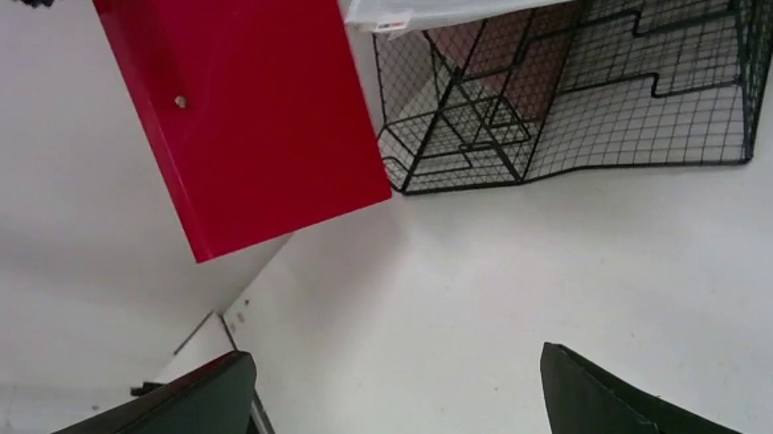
- Which way is the red file, left or right of the gripper jaws?
- left
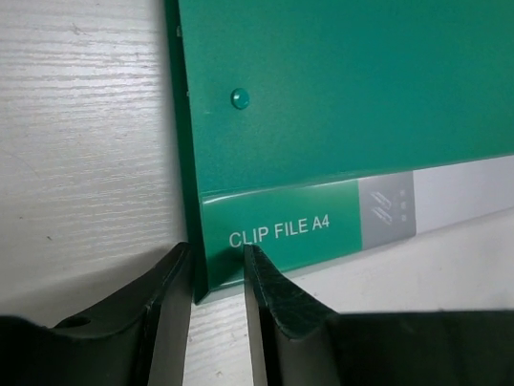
- Which way is the file seen at column 353, row 90, left or right of the gripper jaws?
- right
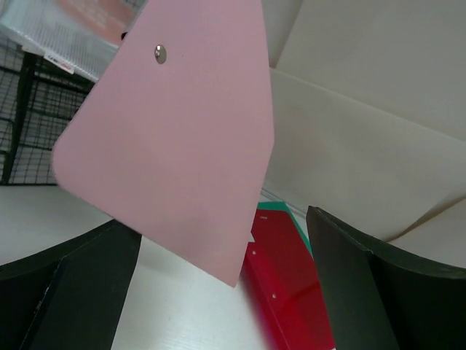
- Which way is the small metal stud, left or right of the gripper jaws?
- left
